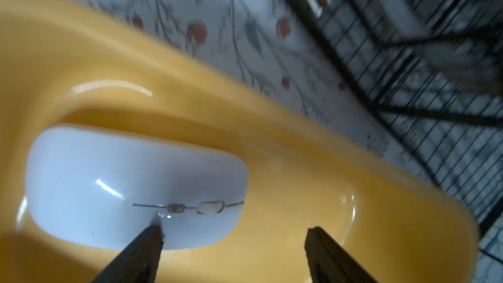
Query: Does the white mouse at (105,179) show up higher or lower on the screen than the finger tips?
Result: higher
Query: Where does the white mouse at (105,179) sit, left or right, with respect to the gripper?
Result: left
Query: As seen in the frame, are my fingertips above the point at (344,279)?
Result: yes
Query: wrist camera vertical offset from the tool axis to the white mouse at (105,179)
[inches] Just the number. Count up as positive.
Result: 1.3
